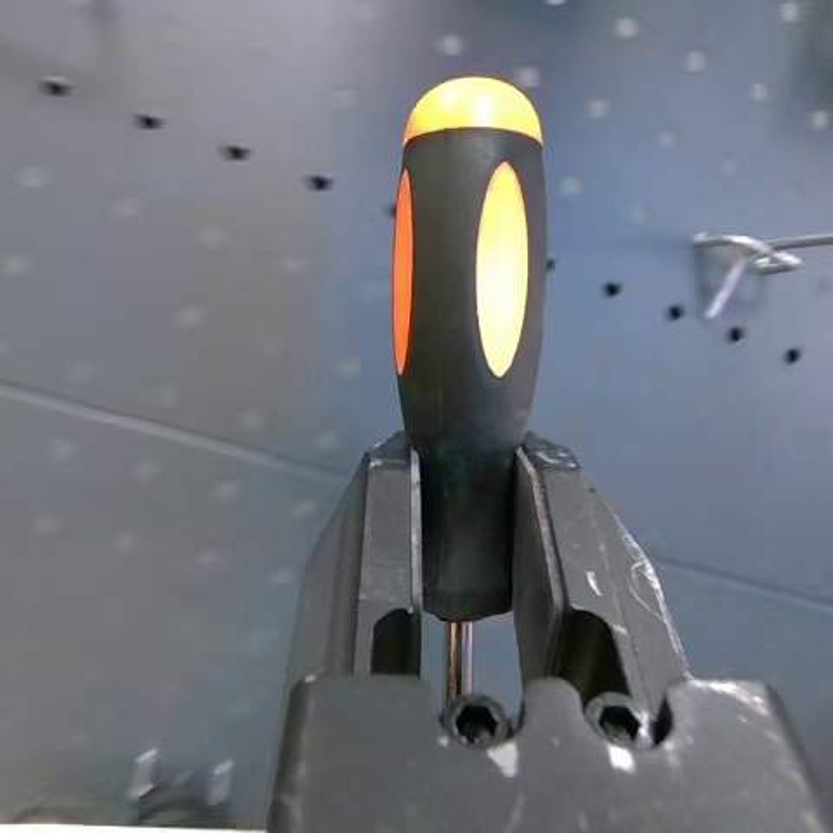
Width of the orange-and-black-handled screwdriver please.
about 2.4 cm
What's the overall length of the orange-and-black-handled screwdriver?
about 8.7 cm
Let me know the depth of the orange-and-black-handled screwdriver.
about 10.4 cm
